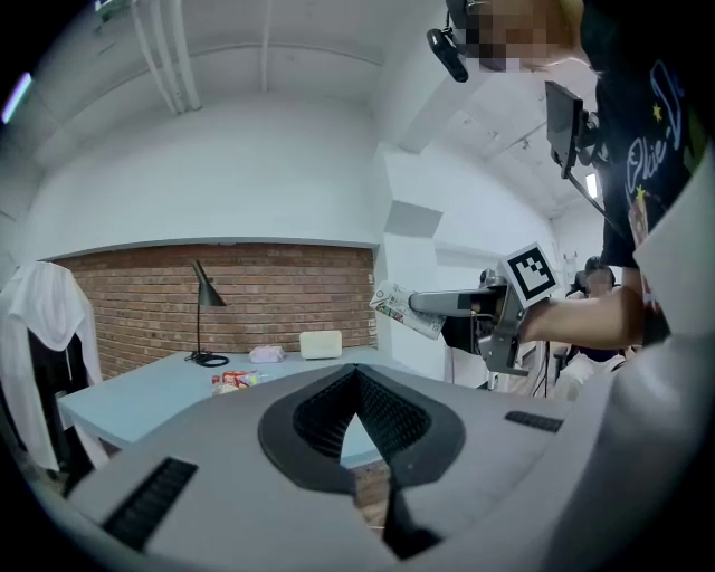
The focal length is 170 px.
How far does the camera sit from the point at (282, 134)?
952 millimeters

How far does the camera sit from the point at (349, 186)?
1056 millimeters

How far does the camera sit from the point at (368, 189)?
1102 millimeters

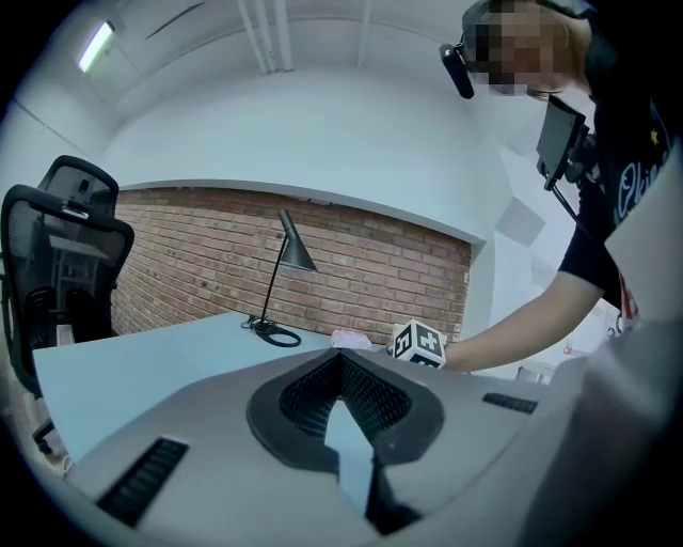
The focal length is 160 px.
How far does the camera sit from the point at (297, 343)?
542 millimeters

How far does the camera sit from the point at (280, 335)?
585 millimeters

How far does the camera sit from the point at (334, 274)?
788 millimeters

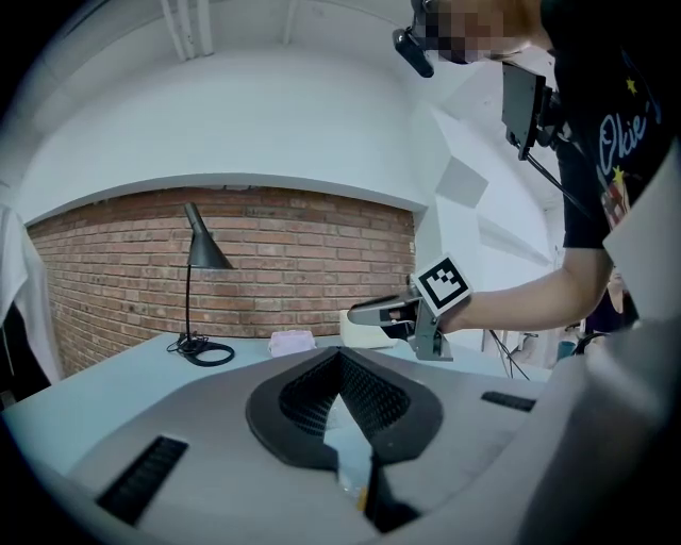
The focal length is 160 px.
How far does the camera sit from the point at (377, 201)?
763 millimeters

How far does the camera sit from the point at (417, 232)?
855 millimeters

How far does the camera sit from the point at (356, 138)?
675 millimeters

